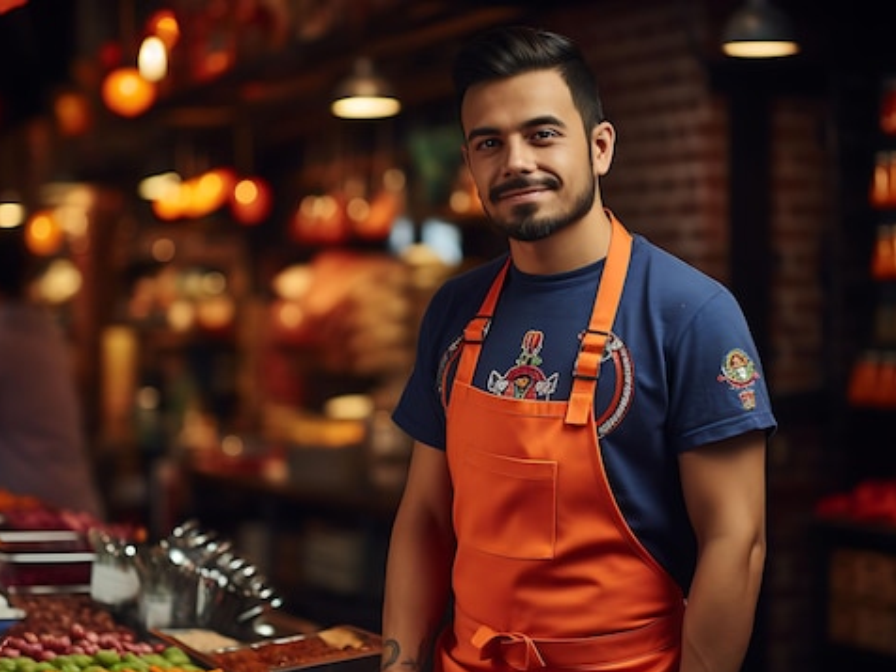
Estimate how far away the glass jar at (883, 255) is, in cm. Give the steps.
Edges: (882, 225), (882, 279)
True size ~ 22.4 cm
Apparent size = 279 - 225 = 54 px
Focal length ~ 1570 px
Distance from the camera = focal length * true size / apparent size = 1570 * 22.4 / 54 = 651.3 cm
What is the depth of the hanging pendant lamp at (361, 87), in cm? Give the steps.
Edges: (332, 103), (400, 104)
True size ~ 29.4 cm
Apparent size = sqrt((400 - 332)**2 + (104 - 103)**2) = 68 px
Distance from the camera = focal length * true size / apparent size = 1570 * 29.4 / 68 = 678.8 cm
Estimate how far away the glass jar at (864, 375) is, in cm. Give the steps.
Edges: (865, 351), (859, 406)
True size ~ 22.6 cm
Apparent size = sqrt((865 - 859)**2 + (406 - 351)**2) = 55 px
Distance from the camera = focal length * true size / apparent size = 1570 * 22.6 / 55 = 645.1 cm
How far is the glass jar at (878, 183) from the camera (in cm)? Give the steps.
Edges: (879, 151), (879, 207)
True size ~ 23.0 cm
Apparent size = 207 - 151 = 56 px
Distance from the camera = focal length * true size / apparent size = 1570 * 23.0 / 56 = 644.8 cm
